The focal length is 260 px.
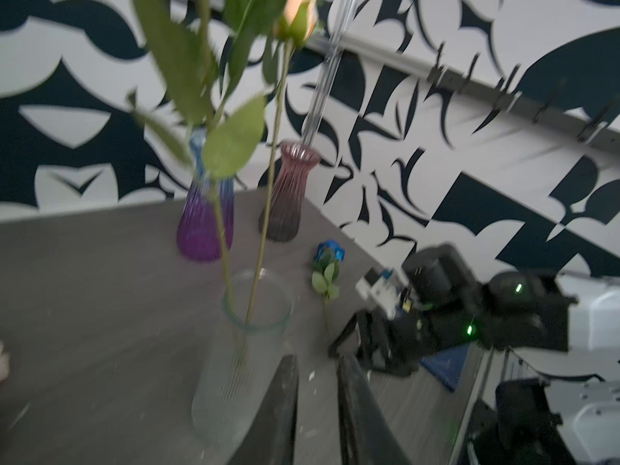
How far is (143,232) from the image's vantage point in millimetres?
536

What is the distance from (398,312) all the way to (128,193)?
2.028 ft

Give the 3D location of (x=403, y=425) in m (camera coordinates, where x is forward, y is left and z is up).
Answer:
(0.410, -0.147, -0.279)

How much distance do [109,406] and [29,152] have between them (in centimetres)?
42.7

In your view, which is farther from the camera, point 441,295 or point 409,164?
point 409,164

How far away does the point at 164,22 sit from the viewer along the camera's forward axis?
11.4 centimetres

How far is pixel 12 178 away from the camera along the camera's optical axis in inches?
18.04

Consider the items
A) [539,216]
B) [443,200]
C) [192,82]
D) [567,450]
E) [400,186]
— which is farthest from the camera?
[400,186]

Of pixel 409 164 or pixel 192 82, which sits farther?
pixel 409 164

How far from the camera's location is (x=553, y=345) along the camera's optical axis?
10.55 inches

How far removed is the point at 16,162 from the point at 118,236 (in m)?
0.19

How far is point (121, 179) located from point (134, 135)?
0.10 m

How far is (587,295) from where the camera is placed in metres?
0.25

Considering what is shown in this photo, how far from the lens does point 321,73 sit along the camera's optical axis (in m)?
0.79

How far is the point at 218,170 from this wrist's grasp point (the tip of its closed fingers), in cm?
12.5

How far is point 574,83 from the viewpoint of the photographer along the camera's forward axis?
457 mm

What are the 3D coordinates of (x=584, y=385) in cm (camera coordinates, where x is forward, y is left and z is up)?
(30.7, -32.7, -17.0)

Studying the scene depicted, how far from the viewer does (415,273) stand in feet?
1.06

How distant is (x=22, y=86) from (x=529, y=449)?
2.823ft

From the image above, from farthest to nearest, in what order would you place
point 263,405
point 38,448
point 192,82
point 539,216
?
1. point 539,216
2. point 38,448
3. point 192,82
4. point 263,405

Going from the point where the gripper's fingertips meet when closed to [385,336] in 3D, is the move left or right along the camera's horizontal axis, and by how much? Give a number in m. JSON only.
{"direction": "right", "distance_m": 0.105}

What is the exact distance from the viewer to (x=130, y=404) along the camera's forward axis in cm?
32.4

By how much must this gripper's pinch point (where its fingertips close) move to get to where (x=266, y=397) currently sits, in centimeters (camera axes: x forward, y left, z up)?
(-2.2, 1.4, 0.5)

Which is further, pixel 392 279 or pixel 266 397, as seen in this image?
pixel 392 279

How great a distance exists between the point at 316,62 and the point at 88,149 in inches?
23.97

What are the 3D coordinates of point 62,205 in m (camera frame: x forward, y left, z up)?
(0.526, 0.490, 0.052)

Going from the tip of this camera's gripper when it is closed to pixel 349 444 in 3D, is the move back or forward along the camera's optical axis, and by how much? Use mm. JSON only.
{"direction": "back", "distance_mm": 28}
